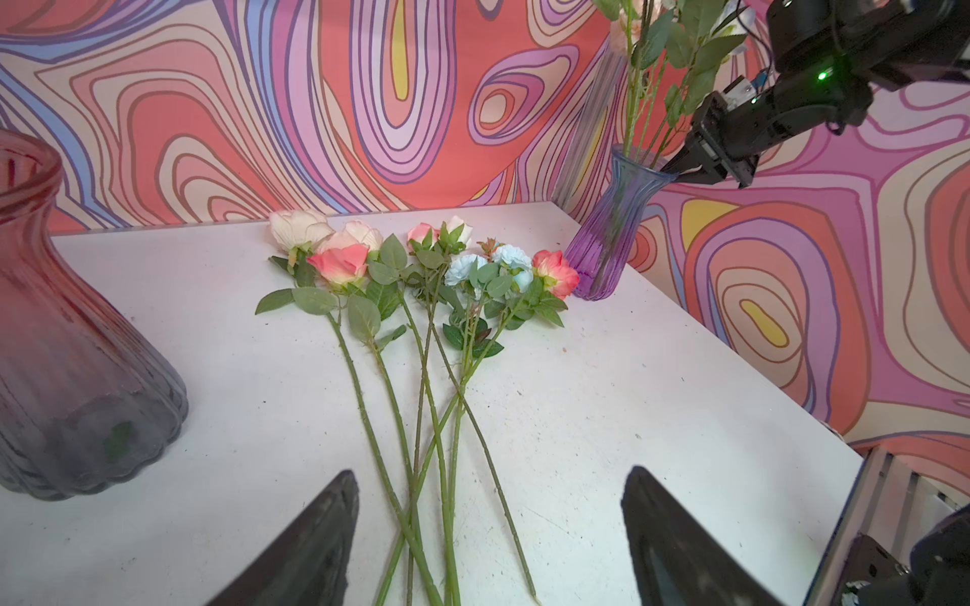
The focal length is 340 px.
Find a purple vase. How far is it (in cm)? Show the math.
Pixel: (603, 246)
Endpoints: (574, 294), (642, 165)
Span in pixels = √((642 − 574)² + (294 − 165)²) = 146 px
Real span ≈ 21.8 cm
Depth = focal length × real span ÷ span in pixels = 340 × 21.8 ÷ 146 = 50.8 cm
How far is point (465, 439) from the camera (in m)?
0.354
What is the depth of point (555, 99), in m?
0.743
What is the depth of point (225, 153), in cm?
48.6
